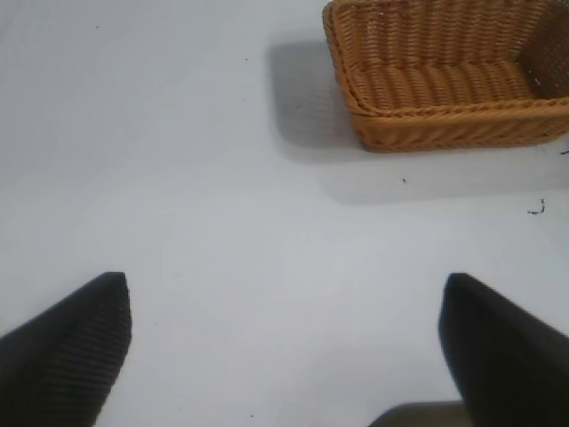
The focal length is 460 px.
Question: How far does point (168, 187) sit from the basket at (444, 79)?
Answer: 33.9 cm

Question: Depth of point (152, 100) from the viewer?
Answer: 53.8 cm

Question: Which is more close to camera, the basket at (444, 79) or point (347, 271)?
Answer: point (347, 271)

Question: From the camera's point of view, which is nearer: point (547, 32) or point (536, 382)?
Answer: point (536, 382)

